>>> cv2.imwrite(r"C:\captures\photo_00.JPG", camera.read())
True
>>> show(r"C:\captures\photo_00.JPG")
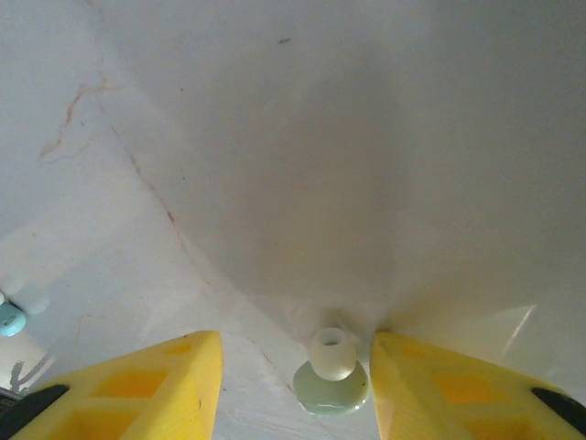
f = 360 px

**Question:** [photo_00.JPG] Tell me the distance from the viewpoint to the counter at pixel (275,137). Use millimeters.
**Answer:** I'd estimate 67 mm.

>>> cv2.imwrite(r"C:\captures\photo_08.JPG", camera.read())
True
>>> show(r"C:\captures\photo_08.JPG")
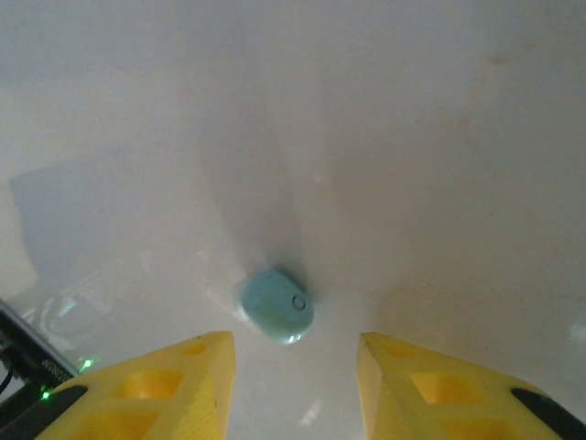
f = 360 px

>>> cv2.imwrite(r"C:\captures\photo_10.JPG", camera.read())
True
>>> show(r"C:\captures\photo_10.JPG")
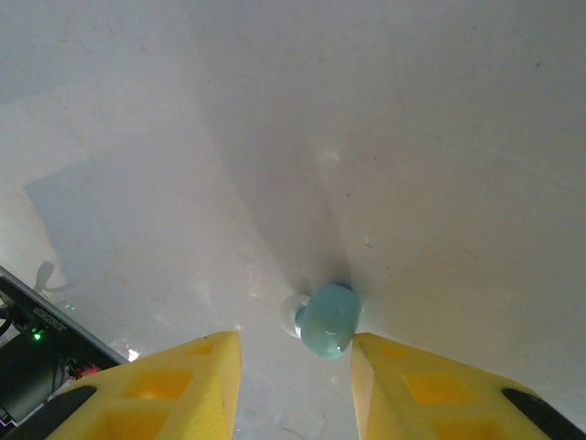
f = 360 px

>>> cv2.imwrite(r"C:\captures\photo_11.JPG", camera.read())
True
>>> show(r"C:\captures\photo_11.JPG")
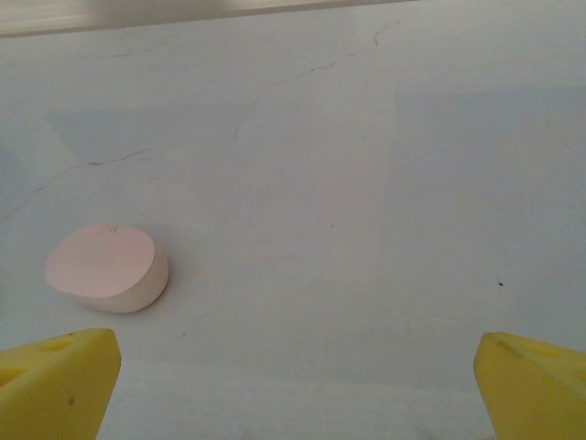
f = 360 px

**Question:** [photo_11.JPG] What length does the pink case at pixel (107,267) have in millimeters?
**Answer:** It measures roughly 61 mm.

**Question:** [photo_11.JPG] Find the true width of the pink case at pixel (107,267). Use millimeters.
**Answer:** It measures about 43 mm.

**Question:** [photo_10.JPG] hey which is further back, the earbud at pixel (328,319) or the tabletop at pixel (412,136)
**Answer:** That would be the earbud.

